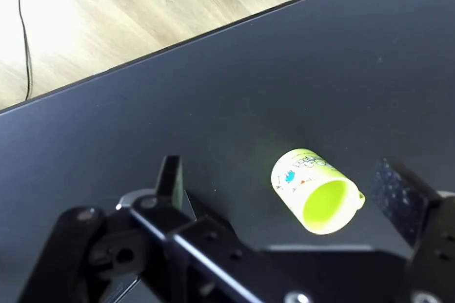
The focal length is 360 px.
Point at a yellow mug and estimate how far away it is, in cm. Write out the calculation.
Position in the image: (322, 197)
Opposite edges: (281, 157), (347, 223)
Apparent span = sqrt((347 - 281)^2 + (223 - 157)^2) = 93 px
True span ≈ 12.8 cm
Depth = focal length * true span / apparent span = 360 * 12.8 / 93 = 49.5 cm
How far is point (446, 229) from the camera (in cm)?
9.5
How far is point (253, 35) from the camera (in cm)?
46.0
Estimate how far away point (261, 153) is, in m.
0.53
